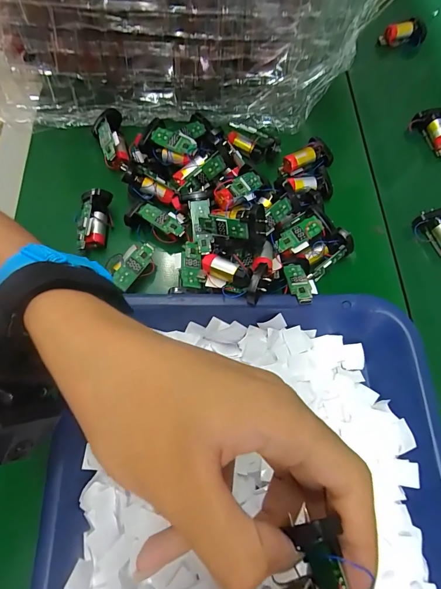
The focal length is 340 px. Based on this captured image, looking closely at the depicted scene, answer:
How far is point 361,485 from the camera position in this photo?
12.9cm

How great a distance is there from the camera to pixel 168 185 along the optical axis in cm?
30.4

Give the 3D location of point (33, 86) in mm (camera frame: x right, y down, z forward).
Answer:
(-178, -198, 328)

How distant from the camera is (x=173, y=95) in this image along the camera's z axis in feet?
1.11

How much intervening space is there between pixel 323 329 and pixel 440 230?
0.15 m

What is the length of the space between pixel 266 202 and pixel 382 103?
0.34 m

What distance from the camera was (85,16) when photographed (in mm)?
249

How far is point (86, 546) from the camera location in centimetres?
20.2

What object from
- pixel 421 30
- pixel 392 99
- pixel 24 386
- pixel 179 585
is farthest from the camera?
pixel 392 99

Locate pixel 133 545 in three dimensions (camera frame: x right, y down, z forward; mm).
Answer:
(-53, 152, 208)

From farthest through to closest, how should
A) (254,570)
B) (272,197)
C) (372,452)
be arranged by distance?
(272,197) → (372,452) → (254,570)

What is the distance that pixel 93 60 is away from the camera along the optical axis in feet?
0.95

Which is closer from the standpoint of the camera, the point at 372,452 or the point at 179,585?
the point at 179,585

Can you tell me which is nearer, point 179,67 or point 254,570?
point 254,570

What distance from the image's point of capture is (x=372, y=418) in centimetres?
24.8

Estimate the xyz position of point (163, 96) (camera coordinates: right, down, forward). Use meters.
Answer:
(-0.056, -0.195, 0.339)

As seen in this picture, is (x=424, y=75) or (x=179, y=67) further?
(x=424, y=75)

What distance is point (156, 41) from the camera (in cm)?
28.0

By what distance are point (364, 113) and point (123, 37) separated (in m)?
0.36

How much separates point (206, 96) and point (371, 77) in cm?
25.9

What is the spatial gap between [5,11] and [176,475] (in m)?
0.33

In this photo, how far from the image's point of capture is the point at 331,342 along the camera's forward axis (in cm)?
27.1

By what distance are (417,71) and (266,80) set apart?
10.46 inches
